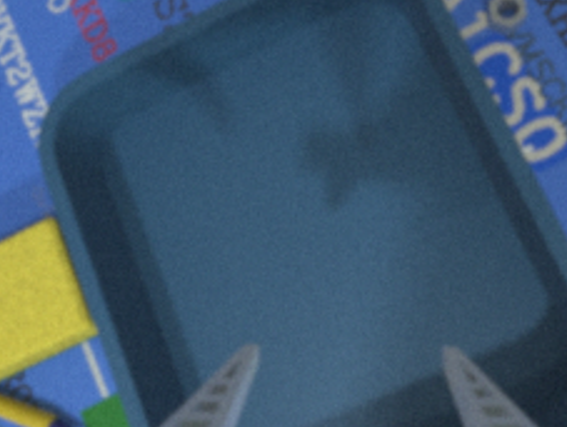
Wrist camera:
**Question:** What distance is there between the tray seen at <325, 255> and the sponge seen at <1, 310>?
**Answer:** 15.2 cm

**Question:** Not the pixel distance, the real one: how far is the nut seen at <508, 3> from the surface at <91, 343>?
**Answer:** 27.0 cm

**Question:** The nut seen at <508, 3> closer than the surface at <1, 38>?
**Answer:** Yes

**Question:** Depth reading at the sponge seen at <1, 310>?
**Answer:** 23.4 cm

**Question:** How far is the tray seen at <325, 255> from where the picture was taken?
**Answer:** 22.8 cm

